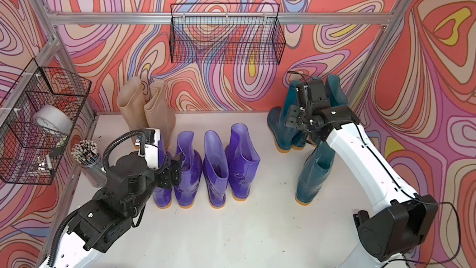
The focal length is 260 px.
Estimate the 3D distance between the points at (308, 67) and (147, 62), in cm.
67.0
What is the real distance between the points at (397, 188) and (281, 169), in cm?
58.8
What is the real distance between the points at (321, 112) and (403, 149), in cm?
52.8
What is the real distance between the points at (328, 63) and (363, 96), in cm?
21.4
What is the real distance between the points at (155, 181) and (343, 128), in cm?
41.2
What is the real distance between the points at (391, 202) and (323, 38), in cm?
74.9
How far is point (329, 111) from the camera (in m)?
0.572
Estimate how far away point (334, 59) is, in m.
1.056
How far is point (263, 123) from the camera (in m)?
1.179
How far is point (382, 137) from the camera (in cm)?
99.7
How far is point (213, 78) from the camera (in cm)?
113.4
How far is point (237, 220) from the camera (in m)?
0.927
